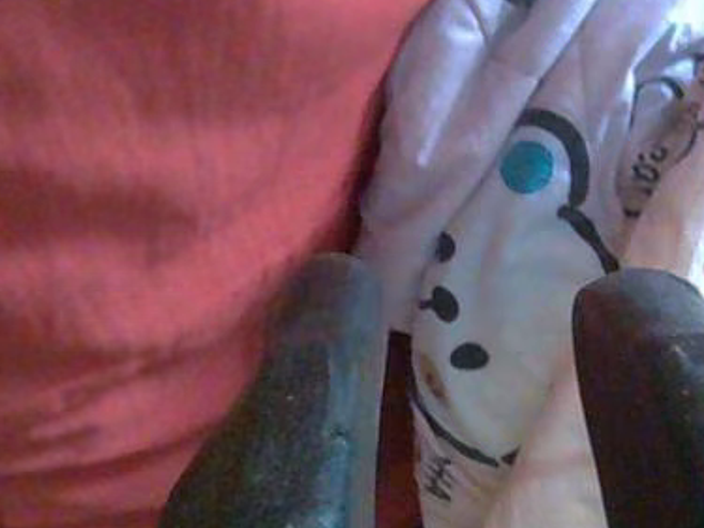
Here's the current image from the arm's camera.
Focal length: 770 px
The camera depth at pixel x=338, y=363 is 3 inches.
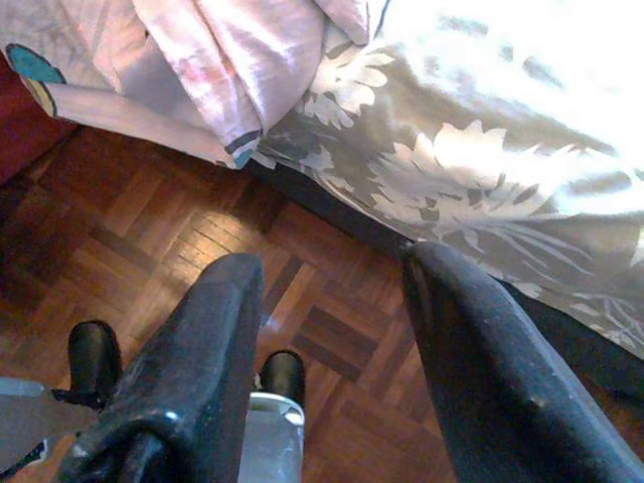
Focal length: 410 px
The camera depth at pixel x=69, y=24 is 13 inches.
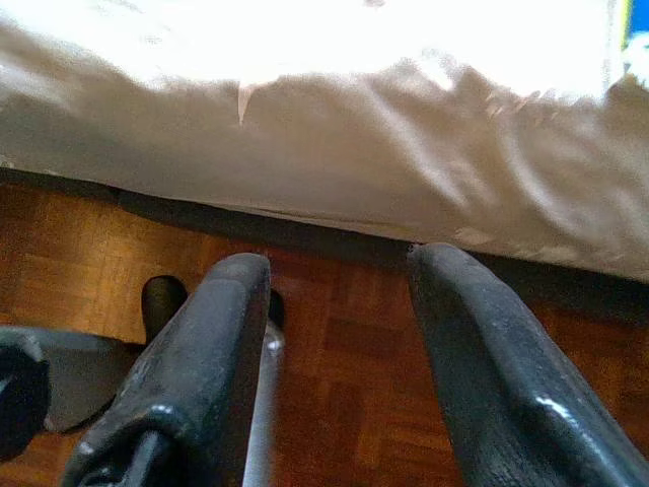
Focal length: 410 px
The camera depth at pixel x=88, y=226 is 27 inches.
